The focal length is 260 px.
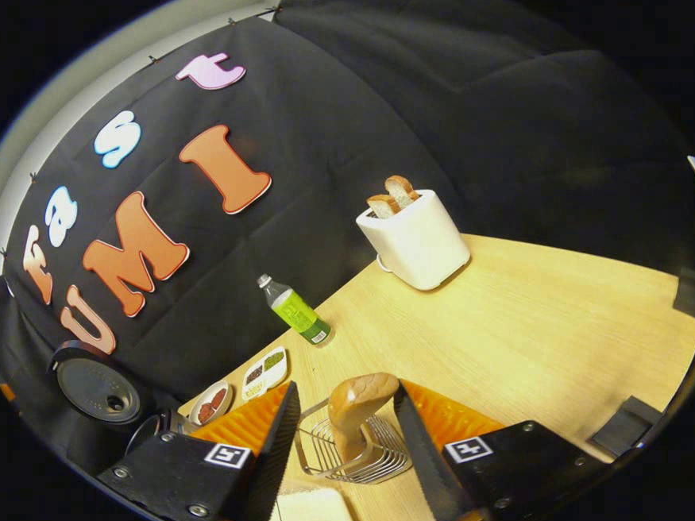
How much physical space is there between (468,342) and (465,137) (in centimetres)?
59.6

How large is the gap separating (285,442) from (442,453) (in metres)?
0.069

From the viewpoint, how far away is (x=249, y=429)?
7.7cm

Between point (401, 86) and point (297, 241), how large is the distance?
0.608 m

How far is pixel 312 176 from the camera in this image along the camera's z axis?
0.672m

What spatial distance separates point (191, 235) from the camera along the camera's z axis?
2.009 ft

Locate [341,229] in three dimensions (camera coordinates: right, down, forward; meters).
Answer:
(-0.018, -0.102, 0.721)

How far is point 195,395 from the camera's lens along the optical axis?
2.276ft

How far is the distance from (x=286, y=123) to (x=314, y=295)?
58.7 centimetres

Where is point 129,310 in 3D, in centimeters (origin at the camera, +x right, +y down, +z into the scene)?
(-70.0, 17.0, 57.4)

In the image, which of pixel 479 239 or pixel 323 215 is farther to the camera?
pixel 323 215

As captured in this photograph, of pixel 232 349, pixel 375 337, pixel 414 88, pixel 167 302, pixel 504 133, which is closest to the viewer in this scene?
pixel 375 337

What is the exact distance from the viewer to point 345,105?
2.097 ft

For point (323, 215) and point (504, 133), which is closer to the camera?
point (504, 133)

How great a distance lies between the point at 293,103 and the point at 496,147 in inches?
22.87

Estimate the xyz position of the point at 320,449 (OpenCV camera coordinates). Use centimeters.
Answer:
(-3.4, 27.5, 24.0)

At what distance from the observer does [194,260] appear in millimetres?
626

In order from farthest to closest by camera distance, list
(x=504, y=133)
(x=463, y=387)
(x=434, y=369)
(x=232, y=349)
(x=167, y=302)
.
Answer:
(x=232, y=349) → (x=167, y=302) → (x=504, y=133) → (x=434, y=369) → (x=463, y=387)

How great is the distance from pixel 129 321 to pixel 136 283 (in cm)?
16.9

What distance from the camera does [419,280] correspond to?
1.357 ft

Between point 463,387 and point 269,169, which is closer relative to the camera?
point 463,387

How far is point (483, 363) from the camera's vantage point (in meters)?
0.234

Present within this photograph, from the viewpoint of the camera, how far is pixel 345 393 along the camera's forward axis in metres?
0.106
